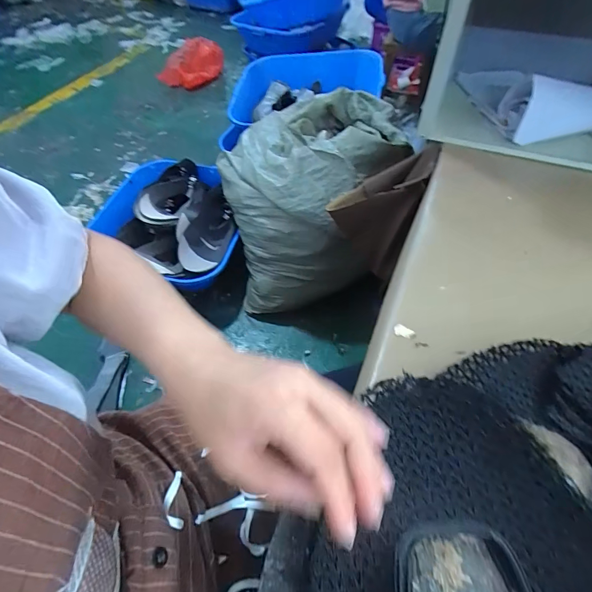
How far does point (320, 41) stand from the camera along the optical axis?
180.0cm

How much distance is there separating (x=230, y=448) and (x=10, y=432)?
10.7 cm

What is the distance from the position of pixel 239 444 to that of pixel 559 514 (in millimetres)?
214

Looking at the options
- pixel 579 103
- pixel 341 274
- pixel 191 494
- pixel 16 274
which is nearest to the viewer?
pixel 16 274

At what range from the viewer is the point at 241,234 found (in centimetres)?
115.0

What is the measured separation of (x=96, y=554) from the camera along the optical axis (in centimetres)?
25.5

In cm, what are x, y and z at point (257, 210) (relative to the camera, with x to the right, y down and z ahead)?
(-10.8, -24.0, 103.7)

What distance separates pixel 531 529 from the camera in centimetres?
24.7

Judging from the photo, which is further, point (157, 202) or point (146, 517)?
point (157, 202)

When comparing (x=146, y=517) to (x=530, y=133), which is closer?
(x=146, y=517)

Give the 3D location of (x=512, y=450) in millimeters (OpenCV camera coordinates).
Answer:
(154, 110, 263)

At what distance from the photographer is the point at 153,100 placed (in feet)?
6.036

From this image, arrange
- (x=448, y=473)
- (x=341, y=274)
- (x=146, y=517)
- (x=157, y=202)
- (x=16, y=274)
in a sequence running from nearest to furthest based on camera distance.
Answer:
1. (x=16, y=274)
2. (x=448, y=473)
3. (x=146, y=517)
4. (x=341, y=274)
5. (x=157, y=202)

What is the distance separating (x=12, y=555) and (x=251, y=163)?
0.986 meters

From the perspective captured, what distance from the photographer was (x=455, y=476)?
0.898 feet

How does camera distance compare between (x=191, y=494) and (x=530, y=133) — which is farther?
(x=530, y=133)

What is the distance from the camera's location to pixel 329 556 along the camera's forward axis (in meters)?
0.245

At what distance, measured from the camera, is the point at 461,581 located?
0.249 m

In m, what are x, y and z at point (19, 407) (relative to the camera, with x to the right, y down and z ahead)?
(-0.140, 0.057, 0.188)

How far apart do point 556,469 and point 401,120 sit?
5.459 feet

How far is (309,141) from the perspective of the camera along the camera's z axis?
978 mm

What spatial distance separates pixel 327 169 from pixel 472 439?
31.38 inches

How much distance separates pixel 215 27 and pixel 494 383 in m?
2.563
